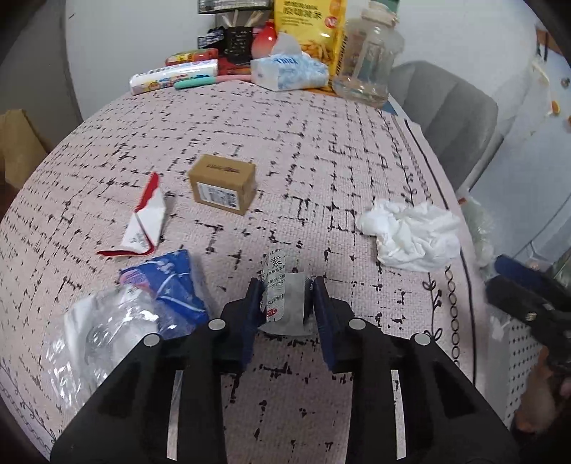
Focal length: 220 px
Kindly provide the distance between point (380, 309) and point (117, 141). I need it in cm. Round it.

36 centimeters

Tell me how far it is between the patterned tablecloth at (321, 160) and the silver printed sachet at (276, 275). I need it in cm. Round it.

15 centimeters

Is the tissue box at (285, 71) at less than 60 centimeters from the camera?

yes

Camera-wise, the crumpled white tissue at (410, 232) or the silver printed sachet at (276, 275), which is closer?

the silver printed sachet

What's the range from the camera to the small cardboard box at (223, 186) (cm)? Round it.

15 centimeters

What's the range from the camera to the patterned tablecloth at (321, 160) (cm)? Round it.

22 centimeters

Find the distance between the torn red-and-white wrapper at (142, 221) and the camera. I need it in cm. Round it.

14 centimeters

